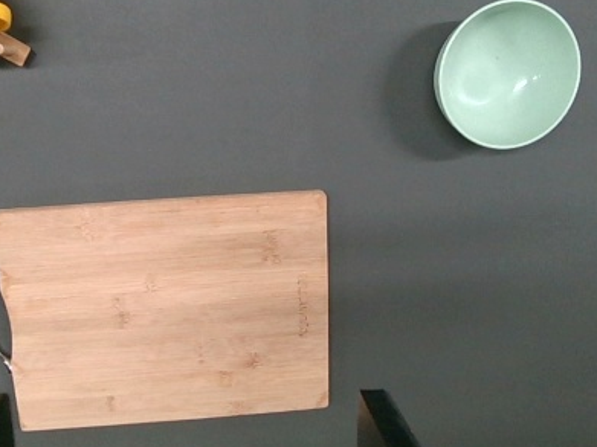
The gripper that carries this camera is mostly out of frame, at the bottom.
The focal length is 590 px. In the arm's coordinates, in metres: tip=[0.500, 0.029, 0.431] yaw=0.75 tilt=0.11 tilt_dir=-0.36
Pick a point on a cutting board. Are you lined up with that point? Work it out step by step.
Cutting board: at (159, 308)
Spot straight below the gripper: (193, 188)
Offset right in the image ~ -0.038 m
Offset up in the image ~ -0.123 m
Image right, in the arm's axes = (cos(yaw), sin(yaw)) = (cos(0.75), sin(0.75)) = (0.732, 0.682)
Image up, in the arm's axes = (-sin(yaw), cos(yaw)) = (-0.682, 0.732)
Move = offset right * image right + offset up * image up = -0.038 * (0.732, 0.682) + (-0.123) * (-0.682, 0.732) = (0.056, -0.116) m
New position = tip + move = (0.500, 0.029) + (0.056, -0.116) = (0.556, -0.087) m
Distance to move = sqrt(0.056**2 + (-0.116)**2) = 0.129 m
Lined up (within 0.02 m)? 0.129 >= 0.02, so no
